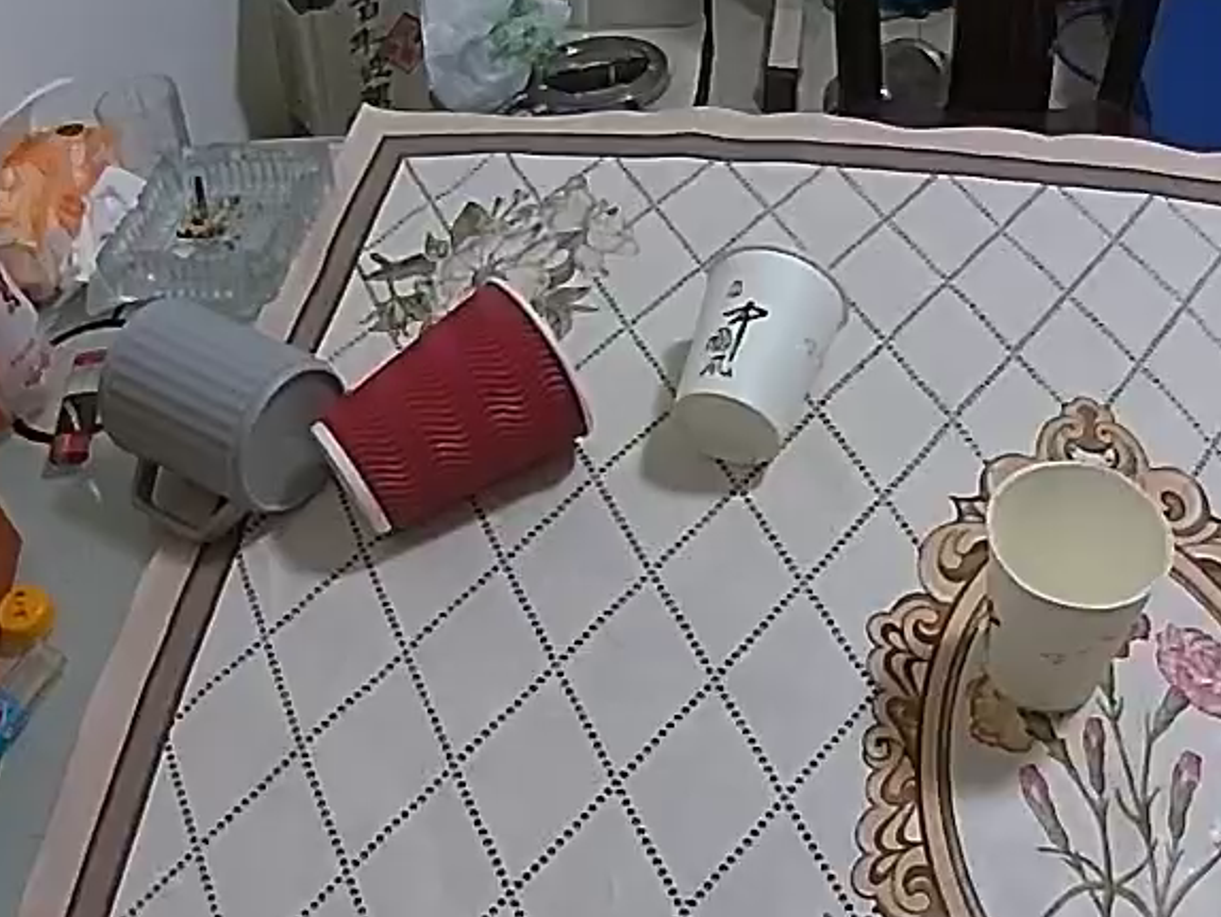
> If the grey ribbed cup located at (213, 409) were pushed sideways toward the image's nearest edge, would it go right or left?
left
> To tow the grey ribbed cup located at (213, 409) closer to the centre of the photo, which side of it should the rope be tied to, right or left?
right
